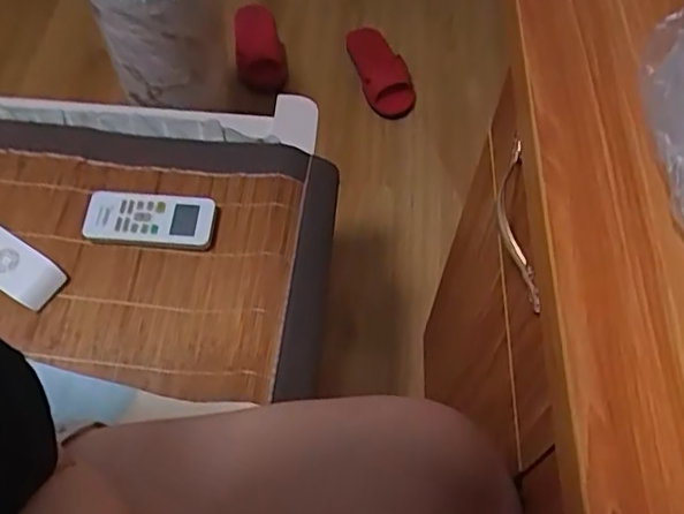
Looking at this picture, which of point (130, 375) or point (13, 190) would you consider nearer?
point (130, 375)

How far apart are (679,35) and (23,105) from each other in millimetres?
690

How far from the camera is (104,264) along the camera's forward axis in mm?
648

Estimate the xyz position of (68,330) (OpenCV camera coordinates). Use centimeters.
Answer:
(-26.2, 7.0, 62.6)

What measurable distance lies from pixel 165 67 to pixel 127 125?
216 millimetres

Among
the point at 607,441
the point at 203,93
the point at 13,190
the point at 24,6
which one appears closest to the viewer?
the point at 607,441

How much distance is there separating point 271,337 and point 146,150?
0.26 m

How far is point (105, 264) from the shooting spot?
648mm

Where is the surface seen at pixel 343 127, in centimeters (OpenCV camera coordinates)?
(0.3, -23.1, 116.3)

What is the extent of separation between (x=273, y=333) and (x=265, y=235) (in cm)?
10.1

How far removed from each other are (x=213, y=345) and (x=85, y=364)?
122 mm

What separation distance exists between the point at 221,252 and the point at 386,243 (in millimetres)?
439

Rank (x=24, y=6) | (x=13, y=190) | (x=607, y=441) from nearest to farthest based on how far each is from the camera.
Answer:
(x=607, y=441) < (x=13, y=190) < (x=24, y=6)

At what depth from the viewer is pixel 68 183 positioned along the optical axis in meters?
0.68

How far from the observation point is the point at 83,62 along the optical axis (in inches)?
49.10

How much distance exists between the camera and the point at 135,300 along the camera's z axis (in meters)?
0.64

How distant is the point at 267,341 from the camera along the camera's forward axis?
613 mm

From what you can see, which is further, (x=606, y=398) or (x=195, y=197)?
(x=195, y=197)

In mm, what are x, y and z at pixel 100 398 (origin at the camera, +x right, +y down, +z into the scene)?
(-225, 132, 609)

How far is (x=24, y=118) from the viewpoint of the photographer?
0.75 metres

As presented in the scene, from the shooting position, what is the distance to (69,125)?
0.74 metres

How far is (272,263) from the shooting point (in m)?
0.63

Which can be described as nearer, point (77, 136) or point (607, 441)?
point (607, 441)
